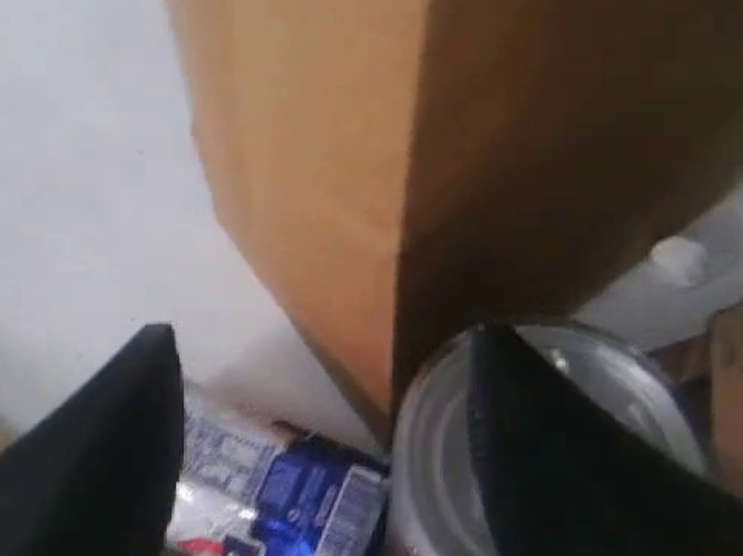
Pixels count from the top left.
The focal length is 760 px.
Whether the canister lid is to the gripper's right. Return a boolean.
True

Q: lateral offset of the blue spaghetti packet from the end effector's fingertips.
Left by 1.3 cm

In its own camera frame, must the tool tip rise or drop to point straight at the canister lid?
Down

